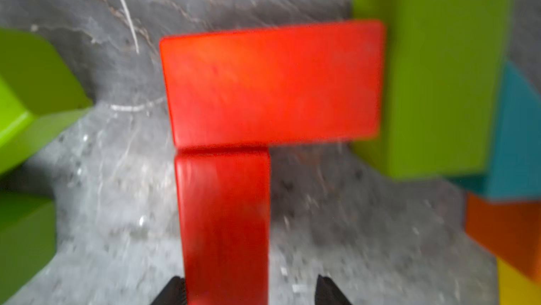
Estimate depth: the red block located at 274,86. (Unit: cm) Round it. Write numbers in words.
Six centimetres.
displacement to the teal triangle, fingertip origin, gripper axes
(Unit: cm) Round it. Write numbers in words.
Right by eight centimetres, then up by five centimetres, then back by zero centimetres.
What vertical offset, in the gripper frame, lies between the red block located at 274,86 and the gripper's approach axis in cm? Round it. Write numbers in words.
Up by seven centimetres.
